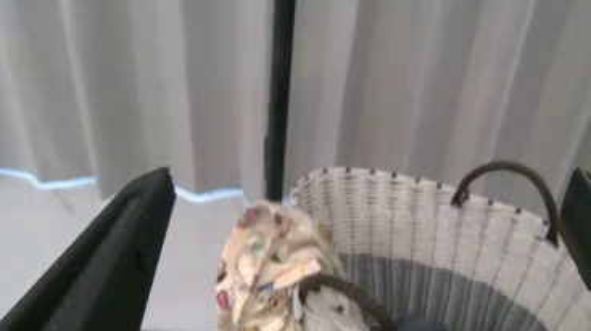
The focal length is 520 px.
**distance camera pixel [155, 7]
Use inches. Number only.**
47

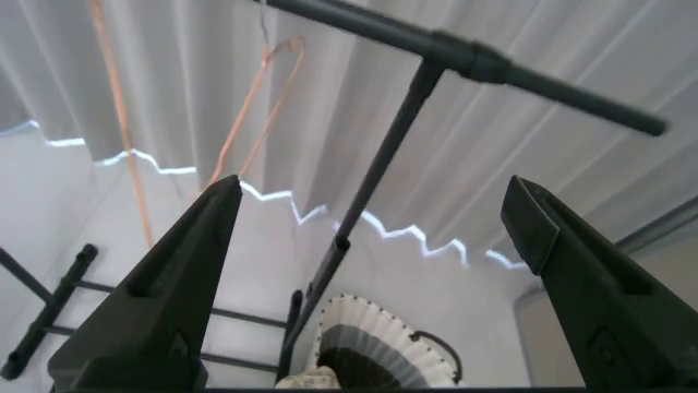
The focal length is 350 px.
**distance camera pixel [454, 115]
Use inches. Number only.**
41

